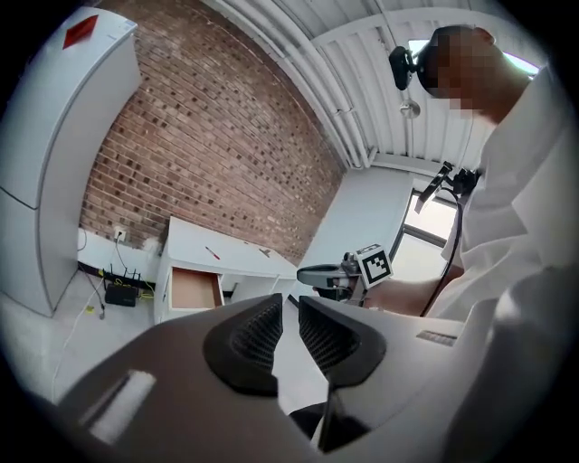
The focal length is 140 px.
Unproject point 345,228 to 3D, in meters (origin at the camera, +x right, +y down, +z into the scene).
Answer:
(0.897, -0.017, 2.133)

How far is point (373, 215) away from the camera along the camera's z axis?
1924mm

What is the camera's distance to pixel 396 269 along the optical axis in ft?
5.887

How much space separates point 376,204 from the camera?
193.4 centimetres

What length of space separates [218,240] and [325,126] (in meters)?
1.999

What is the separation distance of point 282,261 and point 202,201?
1.009 meters

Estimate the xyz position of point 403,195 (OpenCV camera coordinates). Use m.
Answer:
(1.741, -0.515, 1.703)

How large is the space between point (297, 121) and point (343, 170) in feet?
4.358

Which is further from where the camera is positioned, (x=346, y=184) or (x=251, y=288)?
(x=346, y=184)

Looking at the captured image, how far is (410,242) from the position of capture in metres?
1.774

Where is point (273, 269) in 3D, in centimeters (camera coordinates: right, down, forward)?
(-13.6, 33.7, 109.9)

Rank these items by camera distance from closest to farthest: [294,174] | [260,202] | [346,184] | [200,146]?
1. [200,146]
2. [260,202]
3. [294,174]
4. [346,184]

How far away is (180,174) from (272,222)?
1.090 meters

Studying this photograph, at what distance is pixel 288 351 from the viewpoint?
1.144 m

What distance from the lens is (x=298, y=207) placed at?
1.876m

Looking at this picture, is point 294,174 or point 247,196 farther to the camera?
point 294,174

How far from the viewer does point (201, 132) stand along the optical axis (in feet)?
2.769

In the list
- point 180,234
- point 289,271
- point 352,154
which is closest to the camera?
point 180,234

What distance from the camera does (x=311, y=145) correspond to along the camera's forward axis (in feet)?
5.374

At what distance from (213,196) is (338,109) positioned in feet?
5.747

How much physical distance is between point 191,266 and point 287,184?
4.374 feet

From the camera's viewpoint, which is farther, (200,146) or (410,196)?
(410,196)

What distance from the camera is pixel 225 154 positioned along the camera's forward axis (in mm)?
1045
